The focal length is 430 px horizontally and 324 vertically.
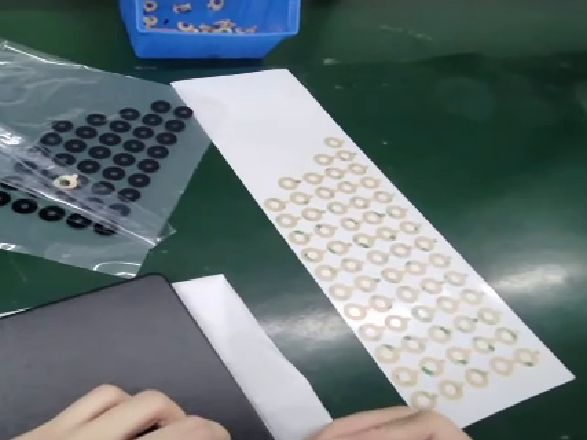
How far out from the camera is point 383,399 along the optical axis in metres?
0.211

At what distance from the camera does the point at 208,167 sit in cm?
28.5

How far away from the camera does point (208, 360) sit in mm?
187

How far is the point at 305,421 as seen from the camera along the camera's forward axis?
0.185 meters

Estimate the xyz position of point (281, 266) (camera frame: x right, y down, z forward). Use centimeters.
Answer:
(-0.8, 3.6, 24.6)

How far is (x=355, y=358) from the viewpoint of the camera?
0.221 meters

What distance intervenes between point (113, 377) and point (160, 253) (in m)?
0.091

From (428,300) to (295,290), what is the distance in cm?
8.0

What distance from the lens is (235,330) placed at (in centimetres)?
20.6

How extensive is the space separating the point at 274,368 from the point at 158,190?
15.4cm

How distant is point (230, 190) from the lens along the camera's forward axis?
10.89 inches

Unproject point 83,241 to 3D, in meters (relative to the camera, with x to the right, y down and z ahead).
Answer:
(-0.114, 0.014, 0.216)

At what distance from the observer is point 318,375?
20.7 cm

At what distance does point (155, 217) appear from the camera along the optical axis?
0.795ft

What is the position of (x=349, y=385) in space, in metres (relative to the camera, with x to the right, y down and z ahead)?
(0.028, 0.109, 0.209)
